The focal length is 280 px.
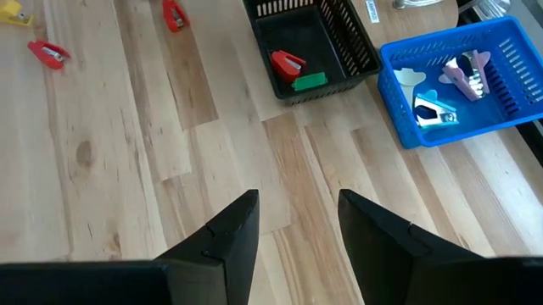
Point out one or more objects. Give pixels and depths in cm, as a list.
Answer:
- blue basket [501, 51]: 30.2 cm
- black basket [334, 38]: 33.5 cm

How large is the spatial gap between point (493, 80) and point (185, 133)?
14.14 inches

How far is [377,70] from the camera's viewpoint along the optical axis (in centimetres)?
27.1

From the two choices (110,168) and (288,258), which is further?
(110,168)

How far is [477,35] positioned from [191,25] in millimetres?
335

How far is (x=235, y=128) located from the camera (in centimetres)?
31.3

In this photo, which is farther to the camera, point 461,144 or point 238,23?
point 238,23

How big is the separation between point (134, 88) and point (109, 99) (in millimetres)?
31

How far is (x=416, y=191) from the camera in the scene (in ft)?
0.96

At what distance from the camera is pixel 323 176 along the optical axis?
297 millimetres

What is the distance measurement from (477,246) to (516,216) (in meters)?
0.06

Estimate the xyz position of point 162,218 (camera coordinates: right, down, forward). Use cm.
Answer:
(-11.8, 6.8, 28.4)

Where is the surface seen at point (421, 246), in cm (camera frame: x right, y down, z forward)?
(3.3, 2.2, 6.3)

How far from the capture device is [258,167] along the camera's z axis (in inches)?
11.82

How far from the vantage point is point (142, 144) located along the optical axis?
0.31m

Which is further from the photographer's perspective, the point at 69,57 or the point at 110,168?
the point at 69,57

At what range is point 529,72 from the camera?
0.28m

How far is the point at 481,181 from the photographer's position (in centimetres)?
29.5
